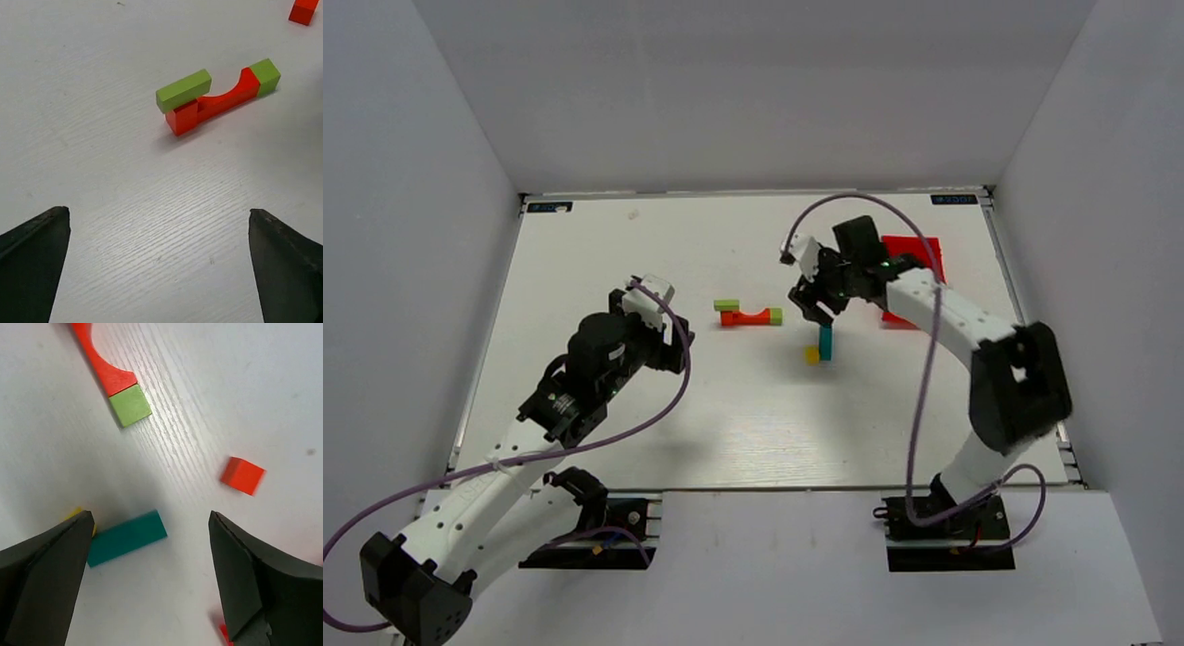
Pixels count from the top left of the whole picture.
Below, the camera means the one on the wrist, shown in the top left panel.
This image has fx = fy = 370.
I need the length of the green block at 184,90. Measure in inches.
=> ~2.1 inches.
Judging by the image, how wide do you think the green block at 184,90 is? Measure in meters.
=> ~0.021 meters.
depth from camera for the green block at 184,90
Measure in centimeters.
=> ~32.0 centimeters.
